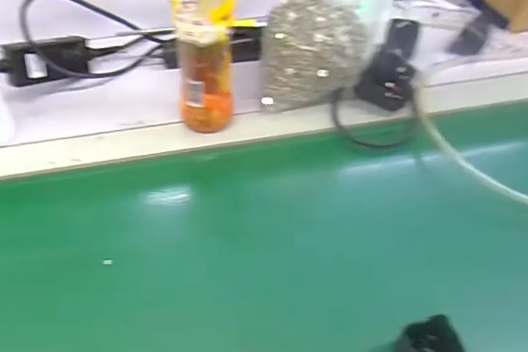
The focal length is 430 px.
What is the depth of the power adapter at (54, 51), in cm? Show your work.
Opposite edges: (6, 66), (88, 52)
True size ~ 11.4 cm
Size in the image = sqrt((88 - 6)**2 + (66 - 52)**2) = 83 px
Depth = focal length * true size / size in the image = 430 * 11.4 / 83 = 59.1 cm
